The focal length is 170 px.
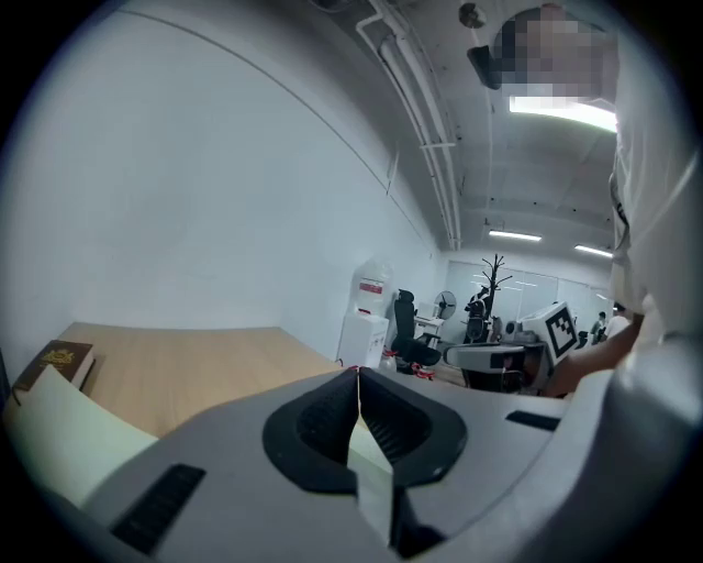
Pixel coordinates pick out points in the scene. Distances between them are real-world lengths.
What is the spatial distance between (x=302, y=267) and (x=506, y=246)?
16.618 ft

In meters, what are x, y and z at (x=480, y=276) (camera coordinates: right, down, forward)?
(3.445, -0.197, 3.873)

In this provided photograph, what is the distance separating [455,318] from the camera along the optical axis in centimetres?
410.1

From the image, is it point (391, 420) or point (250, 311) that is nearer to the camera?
point (391, 420)

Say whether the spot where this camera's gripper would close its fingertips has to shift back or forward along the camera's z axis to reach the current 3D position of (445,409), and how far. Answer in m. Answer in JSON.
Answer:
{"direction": "back", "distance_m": 0.051}

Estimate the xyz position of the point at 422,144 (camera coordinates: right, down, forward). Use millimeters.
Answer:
(756, -1539, 1437)

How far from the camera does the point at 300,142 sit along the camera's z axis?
0.79m

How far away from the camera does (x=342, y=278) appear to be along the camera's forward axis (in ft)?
4.26

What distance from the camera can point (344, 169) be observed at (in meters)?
1.11

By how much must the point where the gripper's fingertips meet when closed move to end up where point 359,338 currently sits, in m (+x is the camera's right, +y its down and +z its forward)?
(0.039, 0.383, 1.180)

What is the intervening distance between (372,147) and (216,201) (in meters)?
1.47

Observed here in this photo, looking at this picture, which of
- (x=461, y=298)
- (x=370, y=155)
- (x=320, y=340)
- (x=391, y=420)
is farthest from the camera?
(x=461, y=298)

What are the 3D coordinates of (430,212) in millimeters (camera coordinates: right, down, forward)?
(1598, -1492, 3148)

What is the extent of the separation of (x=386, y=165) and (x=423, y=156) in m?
1.69

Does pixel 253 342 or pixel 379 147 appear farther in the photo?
pixel 379 147

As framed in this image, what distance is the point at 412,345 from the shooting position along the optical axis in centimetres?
178.6

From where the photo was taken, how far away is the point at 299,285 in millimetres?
987

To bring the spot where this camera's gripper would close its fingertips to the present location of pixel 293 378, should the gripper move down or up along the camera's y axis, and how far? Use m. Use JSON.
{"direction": "down", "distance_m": 0.250}

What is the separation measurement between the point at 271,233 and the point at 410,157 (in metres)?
2.42

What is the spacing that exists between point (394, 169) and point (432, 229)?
2.18 meters

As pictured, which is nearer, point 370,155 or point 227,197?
point 227,197

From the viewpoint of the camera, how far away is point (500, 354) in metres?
0.16

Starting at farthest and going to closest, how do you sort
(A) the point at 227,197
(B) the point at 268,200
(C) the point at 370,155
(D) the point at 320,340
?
(C) the point at 370,155, (D) the point at 320,340, (B) the point at 268,200, (A) the point at 227,197

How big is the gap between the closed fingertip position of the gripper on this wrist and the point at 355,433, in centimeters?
27.8

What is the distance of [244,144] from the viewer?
0.56 metres

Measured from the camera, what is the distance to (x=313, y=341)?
114.7 cm

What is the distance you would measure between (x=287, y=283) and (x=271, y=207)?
1.389 ft
